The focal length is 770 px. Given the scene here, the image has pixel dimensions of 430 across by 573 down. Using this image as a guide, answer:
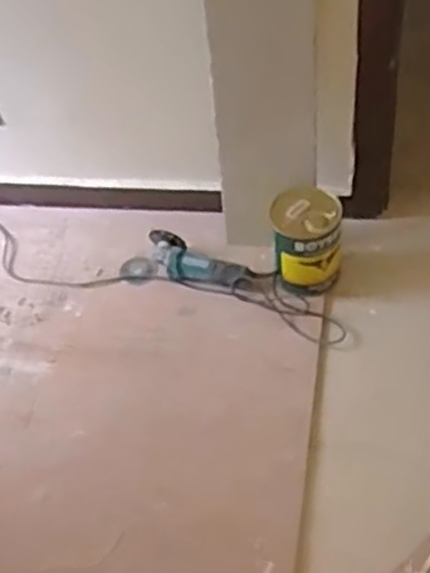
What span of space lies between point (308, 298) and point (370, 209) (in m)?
0.319

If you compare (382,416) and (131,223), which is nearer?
(382,416)

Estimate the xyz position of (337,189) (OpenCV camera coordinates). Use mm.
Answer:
(293, -228, 1860)

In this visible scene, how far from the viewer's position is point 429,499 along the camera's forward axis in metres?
1.439

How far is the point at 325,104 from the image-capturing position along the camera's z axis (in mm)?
1688

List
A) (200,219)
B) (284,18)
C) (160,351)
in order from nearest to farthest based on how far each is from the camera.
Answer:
(284,18) → (160,351) → (200,219)

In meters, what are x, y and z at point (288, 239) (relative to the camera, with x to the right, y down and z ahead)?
(0.164, -0.101, 1.719)

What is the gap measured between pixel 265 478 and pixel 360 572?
269mm

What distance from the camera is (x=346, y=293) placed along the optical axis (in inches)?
73.93

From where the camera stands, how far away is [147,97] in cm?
210.1

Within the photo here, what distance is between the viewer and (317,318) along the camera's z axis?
1.767 metres

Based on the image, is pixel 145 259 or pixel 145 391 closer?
pixel 145 391

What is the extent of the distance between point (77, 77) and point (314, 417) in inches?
43.29

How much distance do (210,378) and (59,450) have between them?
36.2 centimetres

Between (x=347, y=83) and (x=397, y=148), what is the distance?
586 mm

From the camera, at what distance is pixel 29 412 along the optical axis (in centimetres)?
168.5

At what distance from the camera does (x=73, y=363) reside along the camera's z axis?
1.762m

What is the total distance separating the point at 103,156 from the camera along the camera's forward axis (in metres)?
2.128

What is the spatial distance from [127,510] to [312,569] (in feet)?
1.286

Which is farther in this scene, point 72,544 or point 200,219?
point 200,219

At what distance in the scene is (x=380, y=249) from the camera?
1885 mm

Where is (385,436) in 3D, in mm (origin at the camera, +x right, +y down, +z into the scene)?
(353, 311, 1546)

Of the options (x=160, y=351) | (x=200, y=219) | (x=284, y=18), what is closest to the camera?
(x=284, y=18)
